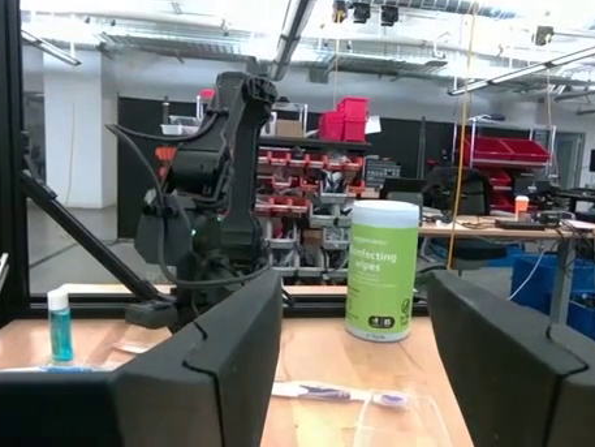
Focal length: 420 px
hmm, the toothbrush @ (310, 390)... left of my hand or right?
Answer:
The toothbrush @ (310, 390)? left.
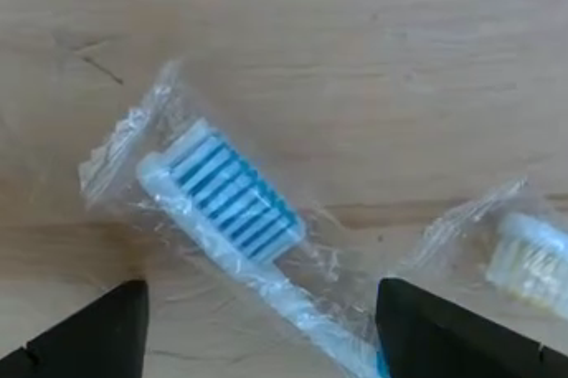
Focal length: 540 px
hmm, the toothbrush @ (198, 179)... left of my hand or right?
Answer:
The toothbrush @ (198, 179)? left.
